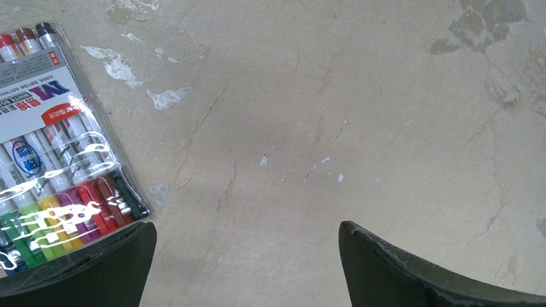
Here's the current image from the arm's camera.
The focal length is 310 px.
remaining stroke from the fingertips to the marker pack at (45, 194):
4.6 centimetres
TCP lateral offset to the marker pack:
left: 13.4 centimetres
